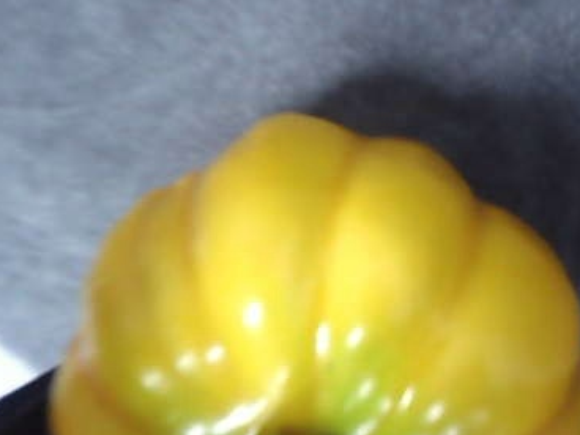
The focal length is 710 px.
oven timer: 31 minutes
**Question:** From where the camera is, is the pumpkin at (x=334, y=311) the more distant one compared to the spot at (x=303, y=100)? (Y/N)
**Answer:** N

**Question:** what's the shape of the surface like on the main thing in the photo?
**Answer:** ribbed, with rounded lobes

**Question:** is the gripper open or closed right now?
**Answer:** can't tell, the gripper's jaws aren't clearly in view.

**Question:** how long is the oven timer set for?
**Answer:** 31 minutes

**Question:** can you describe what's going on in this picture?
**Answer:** a shiny yellow vegetable or fruit with a few greenish patches fills the lower part of the view. it's against a grey surface that looks soft, with a dark shadow behind it. the picture is a bit blurry, and there's something black at the lower left edge.

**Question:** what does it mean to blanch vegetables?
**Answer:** boil briefly, then cool in ice water

